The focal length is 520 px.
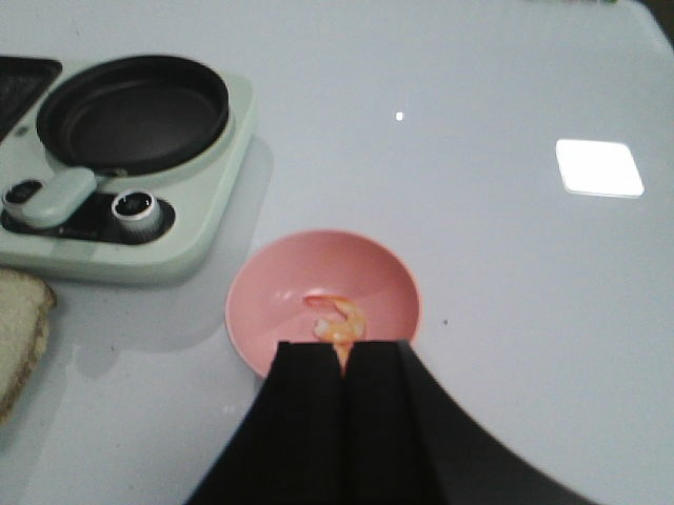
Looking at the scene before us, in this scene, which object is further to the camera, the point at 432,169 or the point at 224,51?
the point at 224,51

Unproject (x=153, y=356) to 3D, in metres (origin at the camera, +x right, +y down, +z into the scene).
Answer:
(-0.137, 0.088, 0.397)

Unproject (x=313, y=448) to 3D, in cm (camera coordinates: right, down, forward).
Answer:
(-0.3, 3.1, 7.8)

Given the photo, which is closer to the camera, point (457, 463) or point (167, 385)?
point (457, 463)

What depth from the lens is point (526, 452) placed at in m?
0.353

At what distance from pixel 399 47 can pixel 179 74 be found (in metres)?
0.299

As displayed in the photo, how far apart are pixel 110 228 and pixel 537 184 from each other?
39.5 cm

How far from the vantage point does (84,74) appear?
493mm

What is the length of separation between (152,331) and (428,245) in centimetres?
24.4

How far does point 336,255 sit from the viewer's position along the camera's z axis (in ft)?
1.333

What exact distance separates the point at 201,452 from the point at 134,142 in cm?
26.9

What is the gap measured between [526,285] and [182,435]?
294 millimetres

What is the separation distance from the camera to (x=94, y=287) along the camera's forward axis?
17.08 inches

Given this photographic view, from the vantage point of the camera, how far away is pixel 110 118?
48.6 centimetres

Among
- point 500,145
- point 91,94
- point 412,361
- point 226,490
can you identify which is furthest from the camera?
point 500,145

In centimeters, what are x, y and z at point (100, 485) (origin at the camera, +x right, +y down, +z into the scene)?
(-15.1, 15.9, 33.9)

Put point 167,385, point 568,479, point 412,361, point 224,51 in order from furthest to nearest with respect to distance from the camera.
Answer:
point 224,51
point 167,385
point 568,479
point 412,361

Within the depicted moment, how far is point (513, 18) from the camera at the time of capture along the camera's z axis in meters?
0.729

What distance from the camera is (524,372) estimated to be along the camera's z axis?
39.0 cm

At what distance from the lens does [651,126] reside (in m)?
0.578

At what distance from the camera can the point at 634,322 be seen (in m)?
0.419

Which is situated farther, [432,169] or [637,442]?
[432,169]

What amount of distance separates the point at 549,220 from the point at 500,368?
0.553ft
